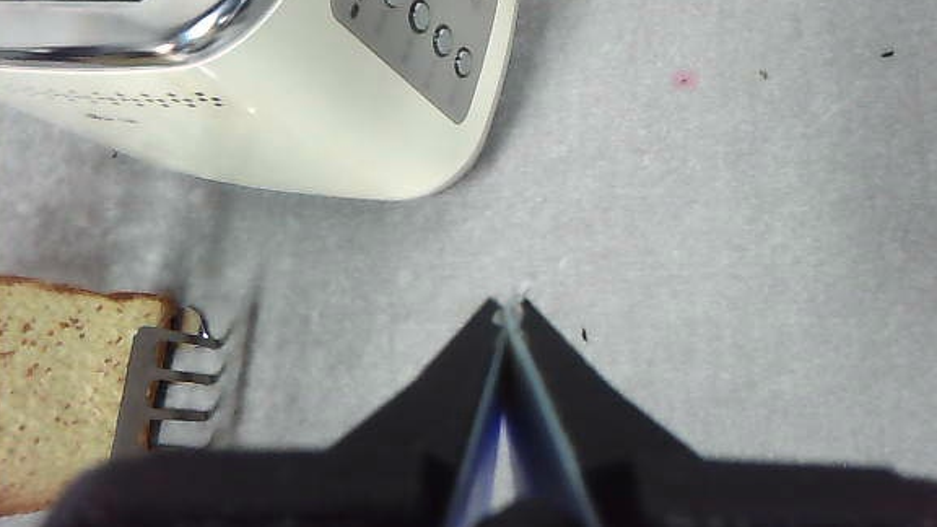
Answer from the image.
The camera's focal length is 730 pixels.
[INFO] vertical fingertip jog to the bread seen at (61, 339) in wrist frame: down by 0.140 metres
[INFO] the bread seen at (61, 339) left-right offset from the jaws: left by 0.229 metres
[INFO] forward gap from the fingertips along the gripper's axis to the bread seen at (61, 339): 0.198 metres
